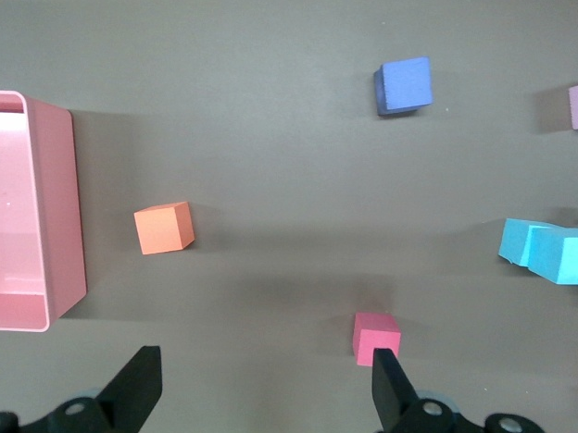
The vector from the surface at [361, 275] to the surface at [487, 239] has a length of 20.2 centimetres.
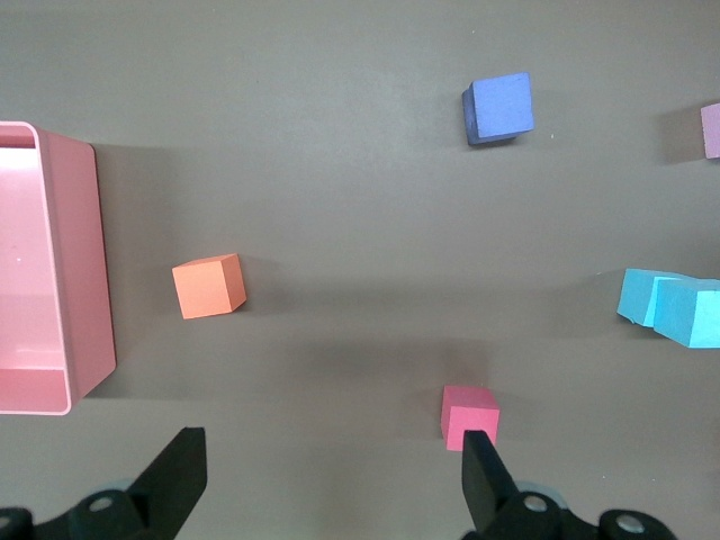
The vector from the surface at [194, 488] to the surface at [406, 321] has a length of 44.0 centimetres.
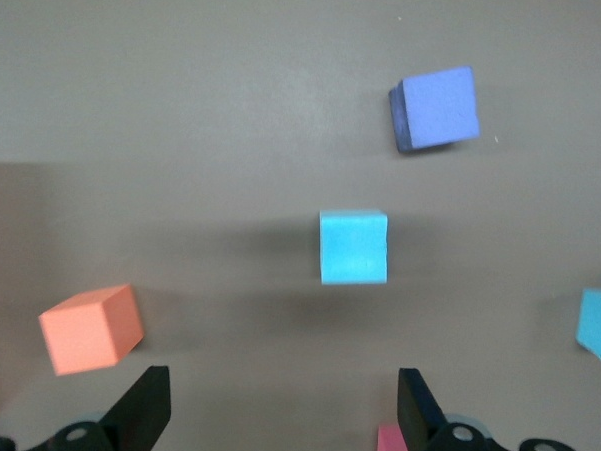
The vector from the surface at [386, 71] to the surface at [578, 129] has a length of 20.4 centimetres.
